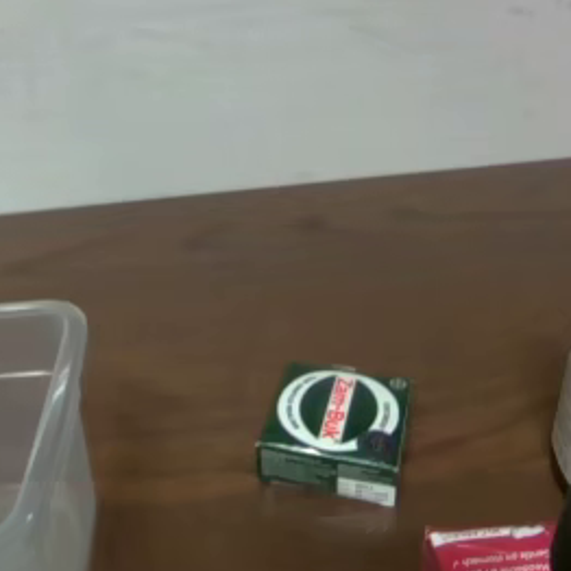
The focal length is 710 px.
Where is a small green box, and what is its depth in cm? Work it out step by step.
Pixel: (336, 421)
Endpoints: (269, 417), (404, 443)
Size in pixels = √((404 - 269)² + (443 - 417)²) = 137 px
True size ≈ 6.1 cm
Depth = focal length × true size / size in pixels = 710 × 6.1 / 137 = 31.6 cm
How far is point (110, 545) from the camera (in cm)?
30.2
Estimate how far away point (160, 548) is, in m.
0.299
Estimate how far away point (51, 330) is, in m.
0.286
